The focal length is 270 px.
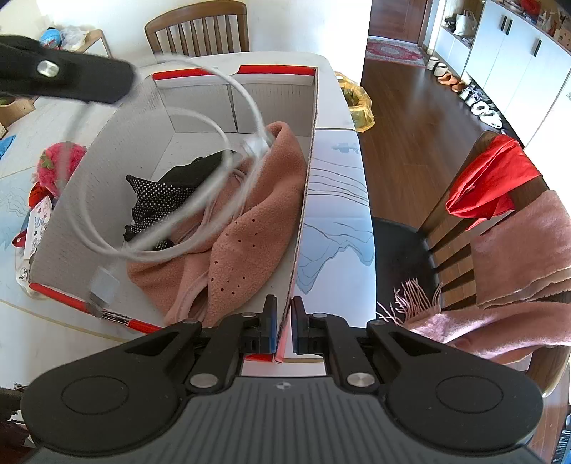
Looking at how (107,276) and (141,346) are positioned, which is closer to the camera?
(141,346)

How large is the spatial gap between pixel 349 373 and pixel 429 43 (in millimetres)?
3144

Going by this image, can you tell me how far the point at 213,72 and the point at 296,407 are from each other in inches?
12.34

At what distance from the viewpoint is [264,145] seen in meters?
0.247

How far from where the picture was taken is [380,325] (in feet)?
0.269

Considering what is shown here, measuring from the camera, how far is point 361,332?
86 millimetres

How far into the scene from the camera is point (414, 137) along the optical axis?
1.363 meters

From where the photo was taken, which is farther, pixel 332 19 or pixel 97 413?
pixel 332 19

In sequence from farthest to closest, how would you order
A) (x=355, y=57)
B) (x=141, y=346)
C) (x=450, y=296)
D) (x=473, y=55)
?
1. (x=473, y=55)
2. (x=355, y=57)
3. (x=450, y=296)
4. (x=141, y=346)

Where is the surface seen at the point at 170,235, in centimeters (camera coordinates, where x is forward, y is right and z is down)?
(23.4, -10.5, -0.3)

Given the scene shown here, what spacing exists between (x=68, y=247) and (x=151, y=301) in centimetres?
9.8

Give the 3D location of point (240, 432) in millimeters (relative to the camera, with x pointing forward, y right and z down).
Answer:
(39, -8, 35)

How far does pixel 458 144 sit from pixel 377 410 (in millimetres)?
1828

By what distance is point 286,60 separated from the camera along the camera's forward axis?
44.5 centimetres

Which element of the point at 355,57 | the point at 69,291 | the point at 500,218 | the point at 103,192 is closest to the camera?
the point at 69,291

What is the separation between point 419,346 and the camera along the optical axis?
0.221 ft

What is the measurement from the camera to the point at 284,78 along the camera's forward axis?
255 mm

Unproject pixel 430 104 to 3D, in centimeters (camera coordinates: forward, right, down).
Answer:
(154.8, 106.5, -97.2)

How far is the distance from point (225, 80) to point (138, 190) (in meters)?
0.156

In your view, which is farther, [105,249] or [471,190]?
[471,190]

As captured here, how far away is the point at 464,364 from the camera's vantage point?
0.170ft

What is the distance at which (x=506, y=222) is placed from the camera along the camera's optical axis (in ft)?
1.046

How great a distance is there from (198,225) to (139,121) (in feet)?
0.521
